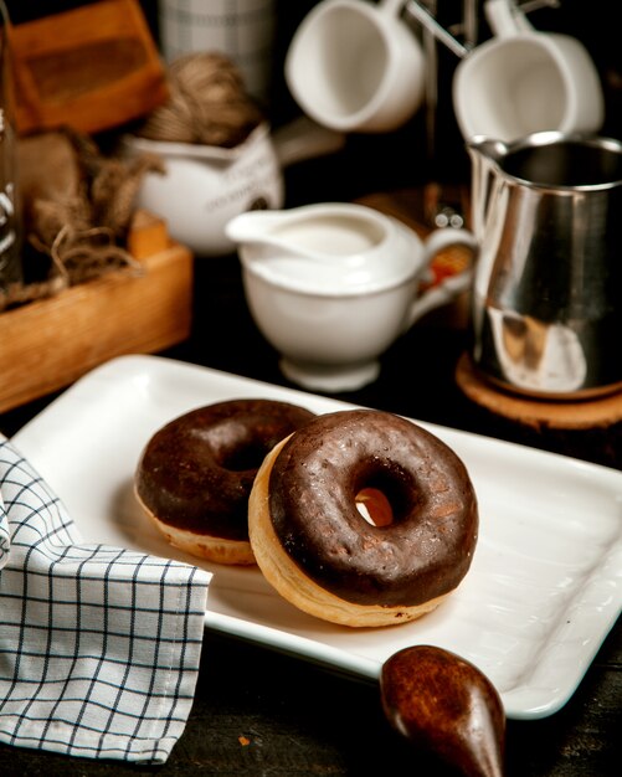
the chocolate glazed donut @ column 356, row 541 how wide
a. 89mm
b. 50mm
a
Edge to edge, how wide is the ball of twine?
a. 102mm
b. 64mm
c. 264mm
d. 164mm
b
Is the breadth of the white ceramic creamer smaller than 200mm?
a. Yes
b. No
a
